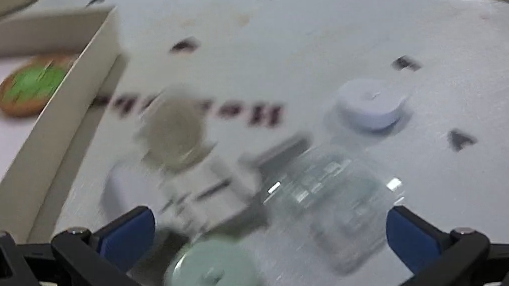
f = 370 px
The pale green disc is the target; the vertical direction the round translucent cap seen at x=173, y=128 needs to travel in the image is down.
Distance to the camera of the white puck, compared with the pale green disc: farther.
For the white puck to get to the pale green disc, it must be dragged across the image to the left.
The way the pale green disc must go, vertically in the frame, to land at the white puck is up.
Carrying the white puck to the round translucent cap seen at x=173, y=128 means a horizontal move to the left in the frame.
